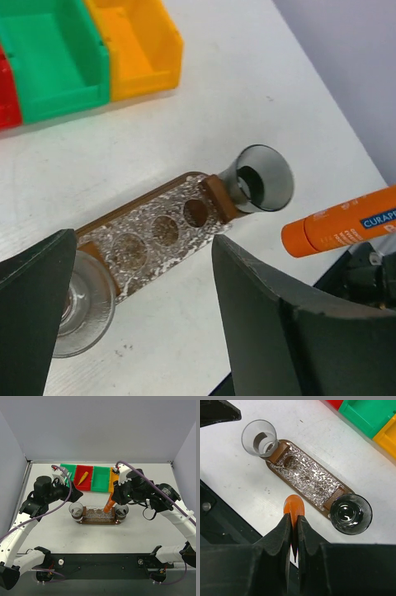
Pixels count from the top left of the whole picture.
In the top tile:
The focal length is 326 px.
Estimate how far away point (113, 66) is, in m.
0.42
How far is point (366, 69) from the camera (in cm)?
66.1
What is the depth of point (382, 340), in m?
0.04
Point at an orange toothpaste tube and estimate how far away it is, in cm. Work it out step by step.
Position in the image: (361, 219)
Edges: (347, 201), (360, 241)
Apparent size = sqrt((360 - 347)^2 + (241 - 201)^2) = 42 px
Real size ≈ 2.9 cm
Distance from the camera = focal length * real size / apparent size = 326 * 2.9 / 42 = 22.5 cm
